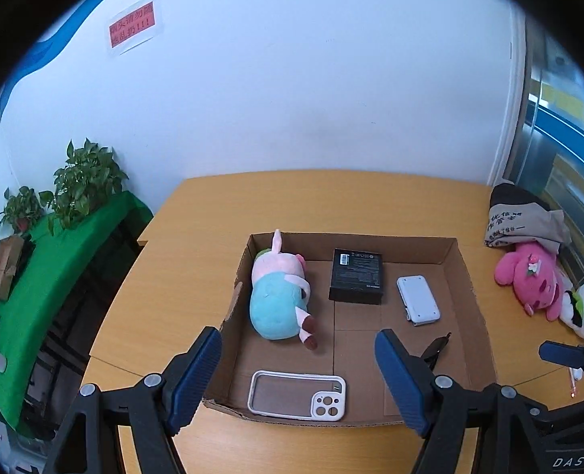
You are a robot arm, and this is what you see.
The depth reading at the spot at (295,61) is 25 inches.
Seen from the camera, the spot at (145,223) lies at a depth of 44 inches.
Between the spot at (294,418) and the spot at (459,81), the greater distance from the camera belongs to the spot at (459,81).
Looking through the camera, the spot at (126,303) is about 19 inches away.
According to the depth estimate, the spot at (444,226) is 23 inches from the camera.
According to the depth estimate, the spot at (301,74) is 26 inches from the camera.
